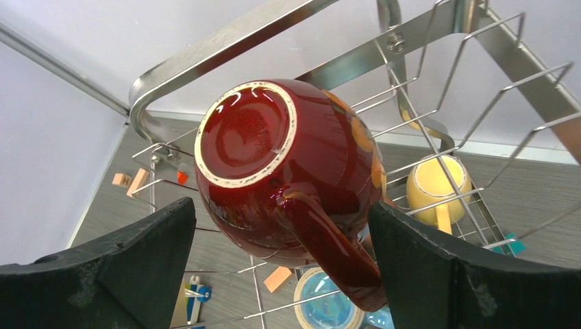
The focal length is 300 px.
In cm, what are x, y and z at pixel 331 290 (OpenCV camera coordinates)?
(5.0, 13.8, 33.3)

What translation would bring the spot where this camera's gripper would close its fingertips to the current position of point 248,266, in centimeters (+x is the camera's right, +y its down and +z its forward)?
(-7.1, 17.0, 41.8)

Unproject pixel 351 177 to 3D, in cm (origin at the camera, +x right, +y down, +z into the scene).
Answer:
(2.9, 0.4, 13.5)

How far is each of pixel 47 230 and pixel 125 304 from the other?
960mm

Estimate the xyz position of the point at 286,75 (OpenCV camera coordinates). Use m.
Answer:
(0.000, -0.156, 0.499)

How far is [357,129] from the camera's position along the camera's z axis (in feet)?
0.477

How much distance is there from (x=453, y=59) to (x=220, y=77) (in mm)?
396

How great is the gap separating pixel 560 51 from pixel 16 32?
97.5 cm

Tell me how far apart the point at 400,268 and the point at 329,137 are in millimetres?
60

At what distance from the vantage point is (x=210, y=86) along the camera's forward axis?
24.41 inches

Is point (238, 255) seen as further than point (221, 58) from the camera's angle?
Yes

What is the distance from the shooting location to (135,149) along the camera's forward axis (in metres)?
0.824

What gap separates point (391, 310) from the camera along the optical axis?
4.58 inches

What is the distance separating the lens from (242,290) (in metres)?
0.554

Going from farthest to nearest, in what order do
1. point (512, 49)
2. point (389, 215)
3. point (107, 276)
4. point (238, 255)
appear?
1. point (238, 255)
2. point (512, 49)
3. point (389, 215)
4. point (107, 276)

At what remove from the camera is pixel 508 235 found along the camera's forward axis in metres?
0.422

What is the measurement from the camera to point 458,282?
0.235 ft

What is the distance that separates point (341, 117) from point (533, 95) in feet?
0.356

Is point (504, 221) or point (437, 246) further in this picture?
point (504, 221)

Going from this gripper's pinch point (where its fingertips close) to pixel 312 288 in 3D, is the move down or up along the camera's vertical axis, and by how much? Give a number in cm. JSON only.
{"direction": "down", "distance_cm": 12.2}

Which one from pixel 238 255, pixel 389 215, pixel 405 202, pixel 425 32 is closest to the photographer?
pixel 389 215

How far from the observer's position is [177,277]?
122 millimetres

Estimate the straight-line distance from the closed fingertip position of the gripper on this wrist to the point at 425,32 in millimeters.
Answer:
149

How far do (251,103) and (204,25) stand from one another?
36.8cm

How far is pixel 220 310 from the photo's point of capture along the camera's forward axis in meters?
0.556

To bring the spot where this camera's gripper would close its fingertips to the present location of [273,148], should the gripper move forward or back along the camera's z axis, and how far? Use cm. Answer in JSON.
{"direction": "back", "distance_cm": 2.2}

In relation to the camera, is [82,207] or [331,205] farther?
[82,207]
